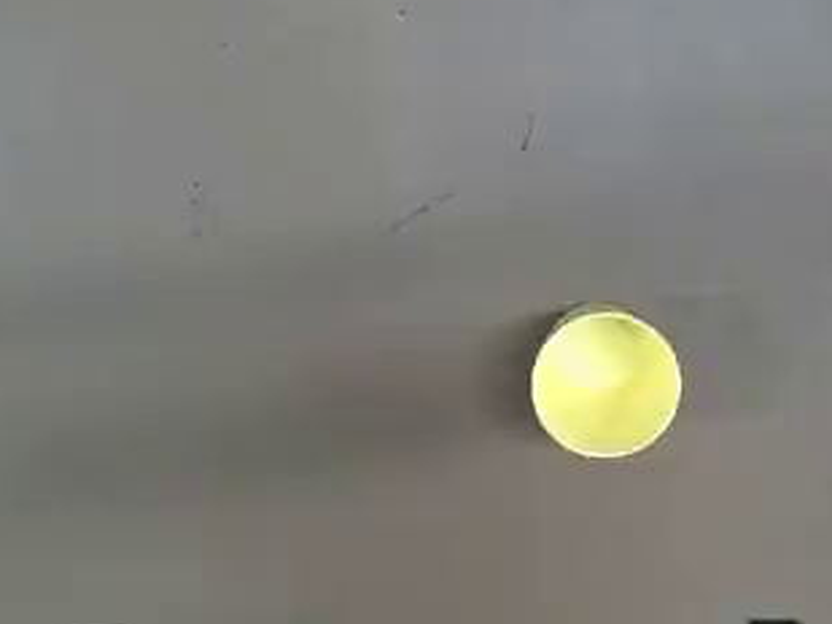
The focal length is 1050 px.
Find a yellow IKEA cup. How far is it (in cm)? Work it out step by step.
Pixel: (604, 383)
Opposite edges: (531, 383), (682, 383)
Apparent size = 682 − 531 = 151 px
Physical size ≈ 7.9 cm
Distance = focal length × physical size ÷ apparent size = 1050 × 7.9 ÷ 151 = 54.9 cm
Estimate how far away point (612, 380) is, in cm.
54.4
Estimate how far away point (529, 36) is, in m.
0.586
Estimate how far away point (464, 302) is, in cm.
61.2
